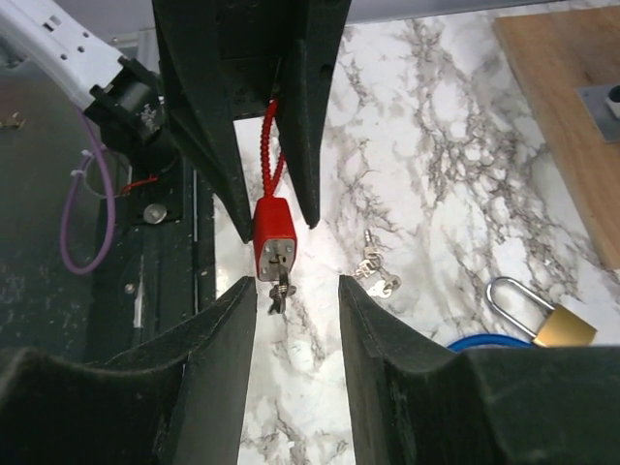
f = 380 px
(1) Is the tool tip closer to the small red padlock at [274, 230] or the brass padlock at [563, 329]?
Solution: the small red padlock
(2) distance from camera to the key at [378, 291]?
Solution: about 447 mm
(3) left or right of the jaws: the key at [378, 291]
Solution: right
